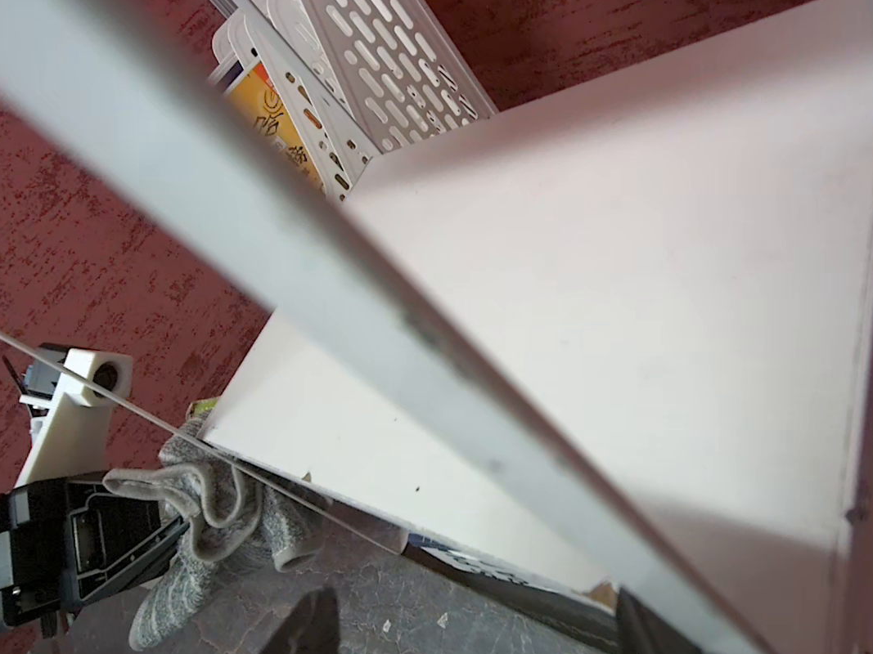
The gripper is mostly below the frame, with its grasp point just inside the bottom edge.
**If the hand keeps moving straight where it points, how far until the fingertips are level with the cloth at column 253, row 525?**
16.5 cm

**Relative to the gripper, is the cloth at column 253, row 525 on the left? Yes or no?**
yes

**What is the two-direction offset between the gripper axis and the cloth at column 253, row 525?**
left by 12.5 cm, down by 15.5 cm

